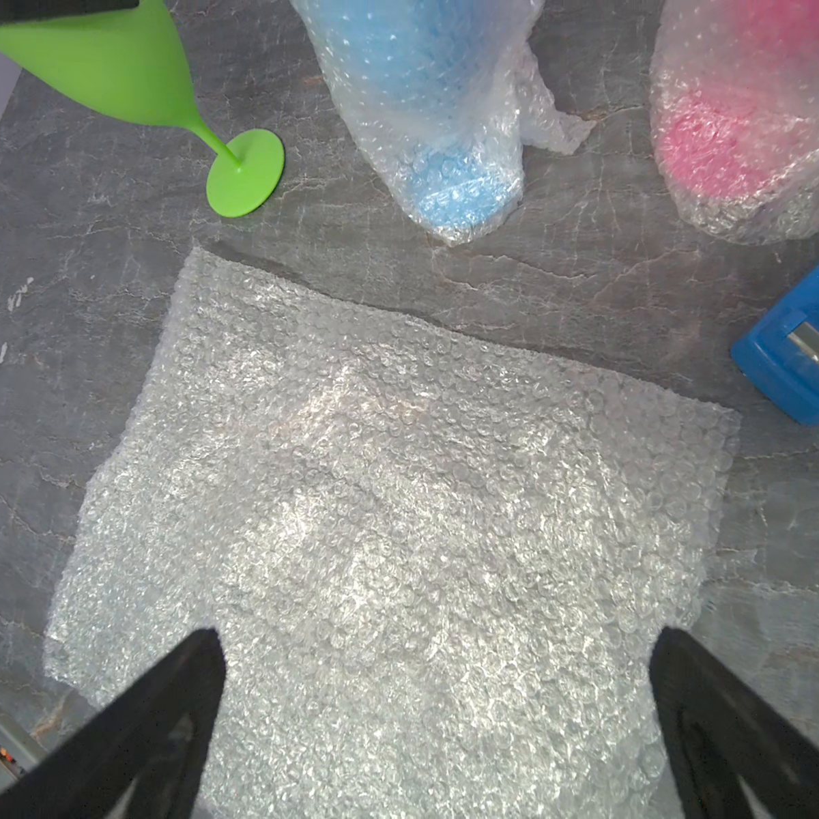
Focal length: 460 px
The forward offset of the bubble wrap sheet at (426, 510) from the gripper's fingertips along the gripper's pointing direction is 15.5 centimeters.
For the fingers to line up with the bubble wrap sheet at (426, 510), the hand should shift 0.5 centimeters left.
